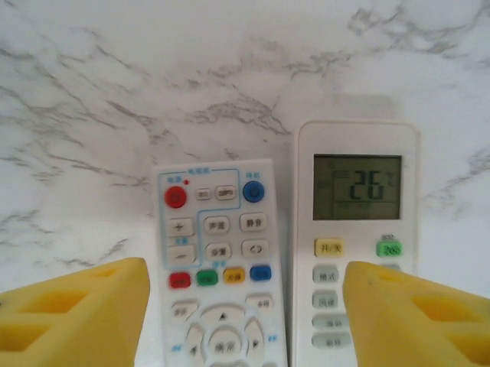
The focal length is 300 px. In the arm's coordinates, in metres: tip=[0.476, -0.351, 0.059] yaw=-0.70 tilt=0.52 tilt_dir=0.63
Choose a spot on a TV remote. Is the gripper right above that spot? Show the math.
TV remote: pixel (218, 260)
Where the gripper would land: (239, 257)
Error right in the picture ≈ -0.008 m
Error up in the picture ≈ 0.000 m
Picture right, in the arm's axes = (cos(yaw), sin(yaw)) = (cos(-0.70), sin(-0.70)) = (0.765, -0.644)
Picture up, in the arm's axes = (-sin(yaw), cos(yaw)) = (0.644, 0.765)
Move = error right × picture right + error up × picture up = -0.008 × (0.765, -0.644) + 0.000 × (0.644, 0.765) = (-0.006, 0.005) m
New position = tip + move = (0.476, -0.351) + (-0.006, 0.005) = (0.470, -0.346) m
Length of the move = √((-0.006)² + 0.005²) = 0.008 m
Lined up (within 0.02 m)? 0.008 < 0.02, so yes
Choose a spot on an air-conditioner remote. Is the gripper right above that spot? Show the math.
Air-conditioner remote: pixel (357, 229)
Where the gripper would land: (239, 257)
Error right in the picture ≈ 0.048 m
Error up in the picture ≈ 0.011 m
Picture right, in the arm's axes = (cos(yaw), sin(yaw)) = (cos(-0.70), sin(-0.70)) = (0.765, -0.644)
Picture up, in the arm's axes = (-sin(yaw), cos(yaw)) = (0.644, 0.765)
Move = error right × picture right + error up × picture up = 0.048 × (0.765, -0.644) + 0.011 × (0.644, 0.765) = (0.044, -0.022) m
New position = tip + move = (0.476, -0.351) + (0.044, -0.022) = (0.520, -0.373) m
Length of the move = √(0.044² + (-0.022)²) = 0.049 m
Lined up (within 0.02 m)? 0.049 ≥ 0.02, so no
